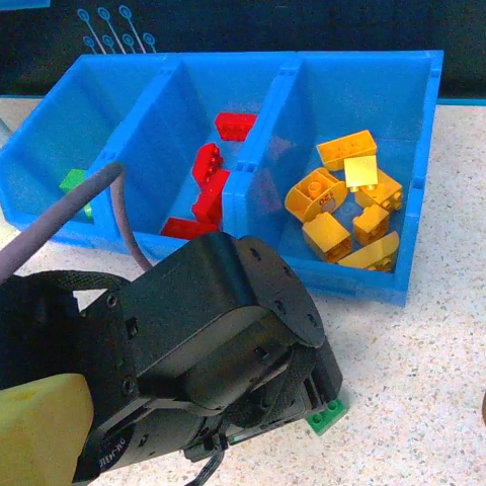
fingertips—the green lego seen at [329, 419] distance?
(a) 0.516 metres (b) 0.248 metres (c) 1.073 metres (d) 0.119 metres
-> b
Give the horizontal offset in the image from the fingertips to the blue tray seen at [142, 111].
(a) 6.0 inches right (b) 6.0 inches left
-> b
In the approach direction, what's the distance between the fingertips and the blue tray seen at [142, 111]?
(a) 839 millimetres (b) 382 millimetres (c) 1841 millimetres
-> b
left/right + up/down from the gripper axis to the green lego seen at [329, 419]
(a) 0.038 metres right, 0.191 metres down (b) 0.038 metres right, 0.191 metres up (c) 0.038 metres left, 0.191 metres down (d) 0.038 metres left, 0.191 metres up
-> a
